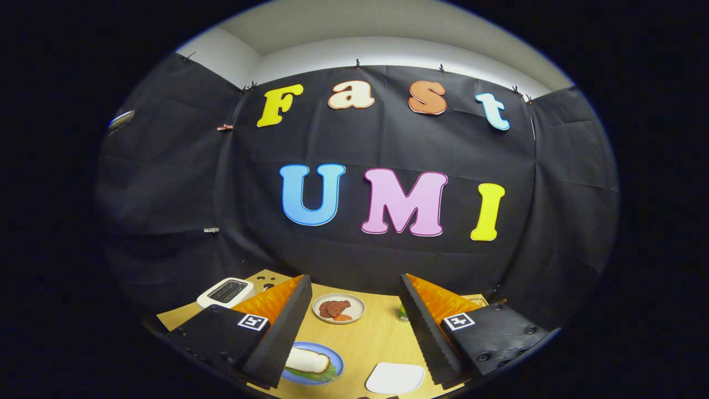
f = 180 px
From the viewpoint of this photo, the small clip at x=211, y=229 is 33.5 in away.
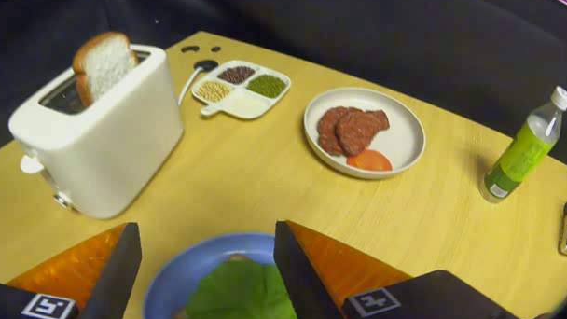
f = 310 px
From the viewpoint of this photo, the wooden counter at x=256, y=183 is 16.7 in away.
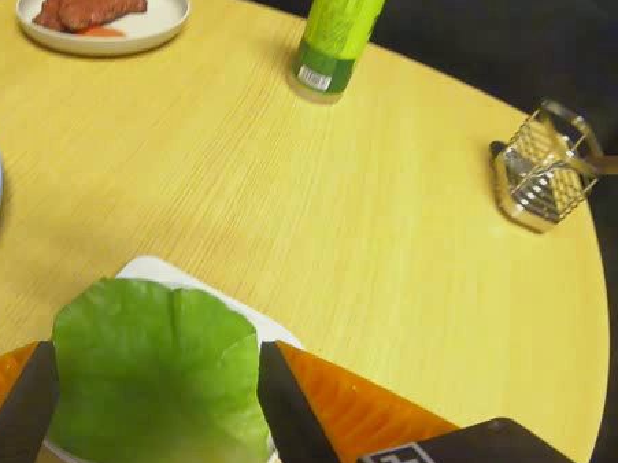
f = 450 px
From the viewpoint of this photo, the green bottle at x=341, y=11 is 13.7 in away.
